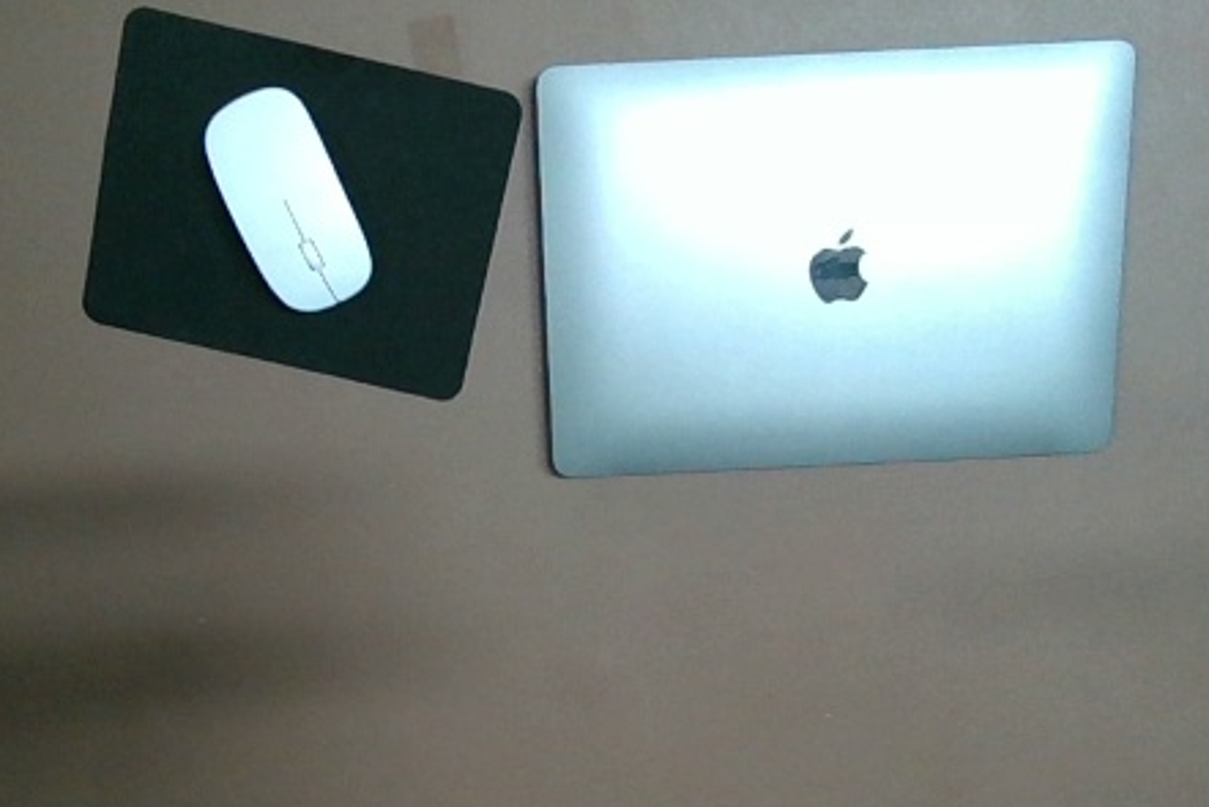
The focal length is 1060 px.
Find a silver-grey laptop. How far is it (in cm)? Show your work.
Pixel: (846, 255)
Endpoints: (546, 272), (1122, 245)
Size in pixels = √((1122 − 546)² + (272 − 245)²) = 577 px
Physical size ≈ 30.3 cm
Depth = focal length × physical size / size in pixels = 1060 × 30.3 / 577 = 55.7 cm
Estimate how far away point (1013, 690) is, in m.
0.606
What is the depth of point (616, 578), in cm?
59.3
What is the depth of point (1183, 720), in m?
0.610
